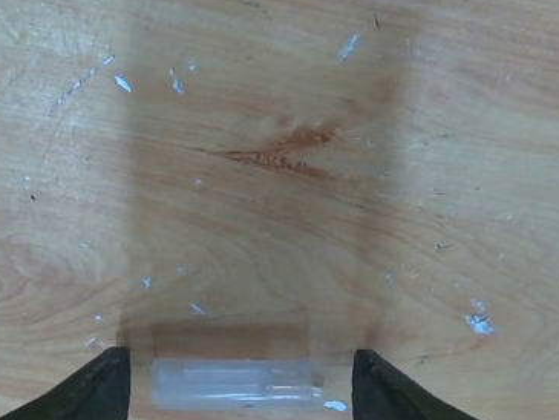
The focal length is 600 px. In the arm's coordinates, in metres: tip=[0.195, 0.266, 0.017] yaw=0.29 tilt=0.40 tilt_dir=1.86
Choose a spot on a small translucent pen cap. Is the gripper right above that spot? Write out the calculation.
Small translucent pen cap: at (183, 383)
Going straight down, the gripper lands at: (219, 361)
Gap right in the image ≈ -0.010 m
Gap up in the image ≈ -0.005 m
Image right, in the arm's axes = (cos(yaw), sin(yaw)) = (cos(0.29), sin(0.29)) = (0.958, 0.286)
Image up, in the arm's axes = (-sin(yaw), cos(yaw)) = (-0.286, 0.958)
Move = gap right × image right + gap up × image up = -0.010 × (0.958, 0.286) + (-0.005) × (-0.286, 0.958) = (-0.008, -0.008) m
Goal = tip + move = (0.195, 0.266) + (-0.008, -0.008) = (0.187, 0.258) m
Length of the move = √((-0.008)² + (-0.008)²) = 0.011 m
Lined up (within 0.02 m)? 0.011 < 0.02, so yes
